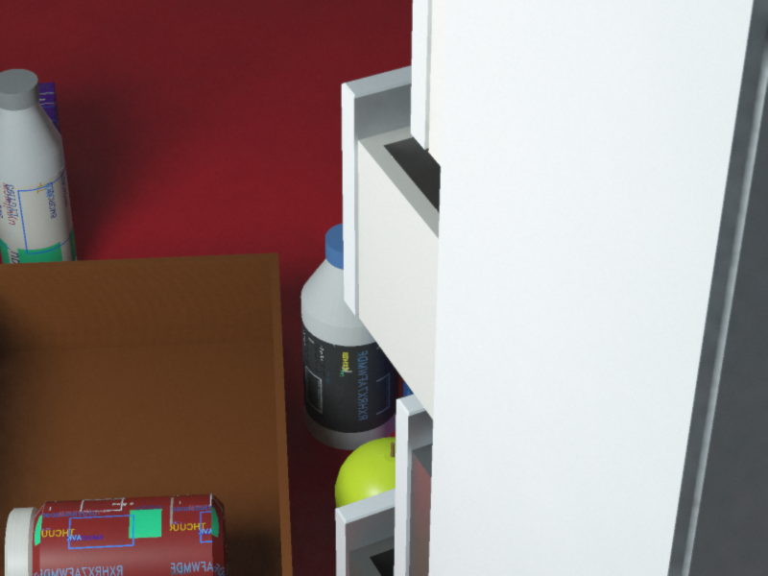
In this image, the depth of the bottle located at <343, 362> is roughly 117 centimeters.
In this image, the depth of point <233, 536> is roughly 116 centimeters.
In this image, the depth of point <328, 202> is roughly 142 centimeters.
In this image, the depth of point <122, 461> is roughly 120 centimeters.
In this image, the depth of point <303, 350> is roughly 119 centimeters.
In this image, the depth of point <34, 315> is roughly 127 centimeters.
